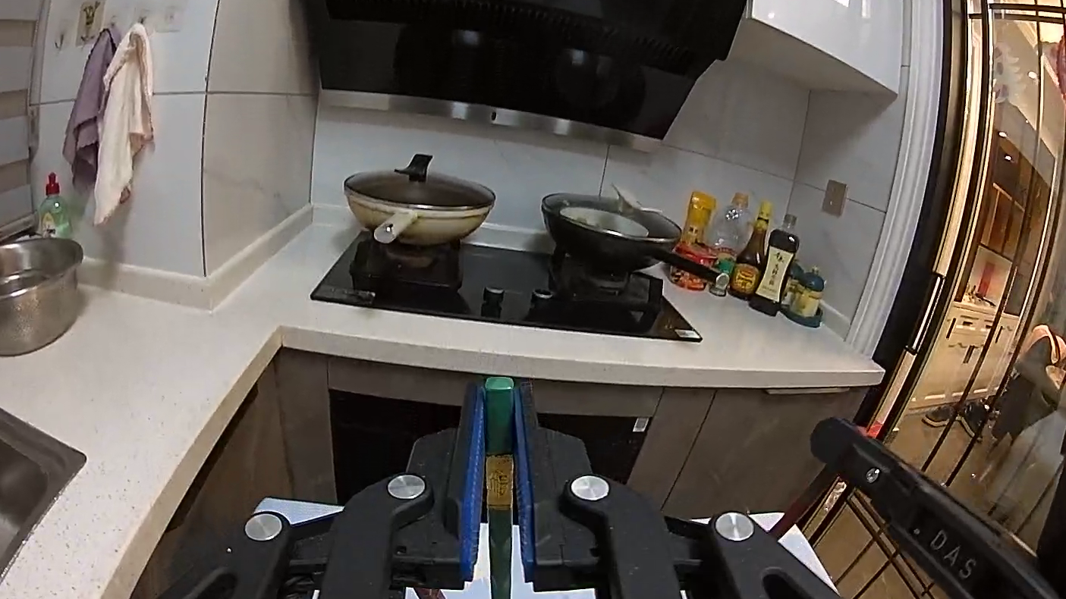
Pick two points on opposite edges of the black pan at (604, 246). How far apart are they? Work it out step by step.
True span ≈ 13.5 cm
Opposite edges: (631, 271), (637, 207)
Apparent span = √((637 - 631)² + (271 - 207)²) = 64 px
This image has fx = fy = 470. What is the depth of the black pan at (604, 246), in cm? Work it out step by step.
Distance = focal length · true span / apparent span = 470 · 13.5 / 64 = 99.1 cm
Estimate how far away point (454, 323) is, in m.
0.797
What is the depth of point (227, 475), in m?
0.501
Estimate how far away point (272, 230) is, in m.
0.947
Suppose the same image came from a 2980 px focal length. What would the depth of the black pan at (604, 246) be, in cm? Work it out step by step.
Distance = focal length · true span / apparent span = 2980 · 13.5 / 64 = 628.6 cm
